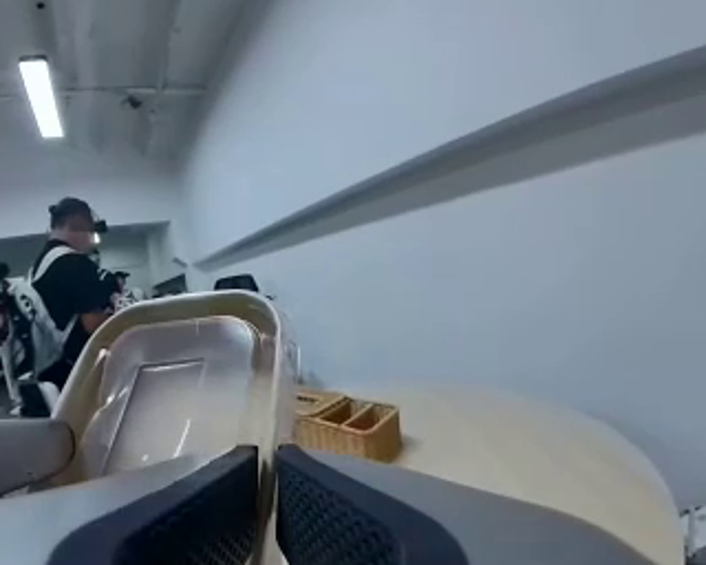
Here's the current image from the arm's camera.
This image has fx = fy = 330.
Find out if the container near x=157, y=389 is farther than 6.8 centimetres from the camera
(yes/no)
Yes.
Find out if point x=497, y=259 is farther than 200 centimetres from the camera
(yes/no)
No.
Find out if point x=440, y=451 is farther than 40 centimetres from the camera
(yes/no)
Yes.
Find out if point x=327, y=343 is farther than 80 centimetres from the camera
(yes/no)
Yes.
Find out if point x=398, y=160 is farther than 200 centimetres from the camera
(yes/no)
No.
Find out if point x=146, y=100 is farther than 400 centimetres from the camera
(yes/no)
No.
